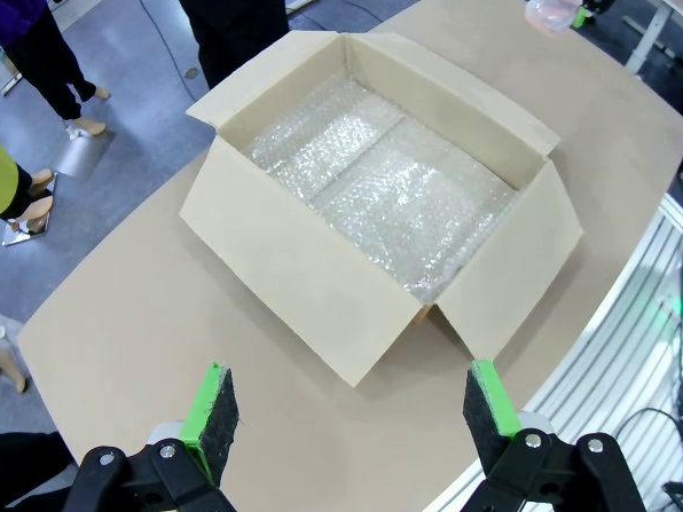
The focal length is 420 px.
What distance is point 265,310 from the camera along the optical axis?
0.531 m

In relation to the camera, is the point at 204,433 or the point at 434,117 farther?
the point at 434,117

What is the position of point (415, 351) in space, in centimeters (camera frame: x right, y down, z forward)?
(9.2, 11.8, 50.1)

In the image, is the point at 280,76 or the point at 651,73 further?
the point at 651,73

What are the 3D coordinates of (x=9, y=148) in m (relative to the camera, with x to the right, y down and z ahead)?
(-2.007, -0.661, 1.882)

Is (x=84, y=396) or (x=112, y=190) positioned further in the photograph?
(x=112, y=190)

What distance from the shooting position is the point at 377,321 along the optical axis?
439mm

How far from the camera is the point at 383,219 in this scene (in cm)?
55.7

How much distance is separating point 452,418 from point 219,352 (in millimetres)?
306

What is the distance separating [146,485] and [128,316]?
1.729 ft

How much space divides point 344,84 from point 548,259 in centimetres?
41.1

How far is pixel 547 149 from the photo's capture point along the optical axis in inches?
19.53

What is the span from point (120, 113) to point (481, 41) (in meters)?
1.879

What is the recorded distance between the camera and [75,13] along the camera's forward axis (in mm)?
2246

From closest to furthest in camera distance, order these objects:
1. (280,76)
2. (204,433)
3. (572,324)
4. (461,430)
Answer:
(204,433), (461,430), (572,324), (280,76)

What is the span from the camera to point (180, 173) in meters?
0.620

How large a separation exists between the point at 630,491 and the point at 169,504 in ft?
0.364

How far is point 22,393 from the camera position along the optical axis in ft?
4.503

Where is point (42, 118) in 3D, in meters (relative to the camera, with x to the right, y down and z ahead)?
(-1.781, -0.830, 1.934)

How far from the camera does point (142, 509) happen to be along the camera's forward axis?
8.5 centimetres

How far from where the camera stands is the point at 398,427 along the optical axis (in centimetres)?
46.9

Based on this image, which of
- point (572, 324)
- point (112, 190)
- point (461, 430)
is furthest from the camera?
point (112, 190)

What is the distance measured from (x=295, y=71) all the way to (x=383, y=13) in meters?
1.738
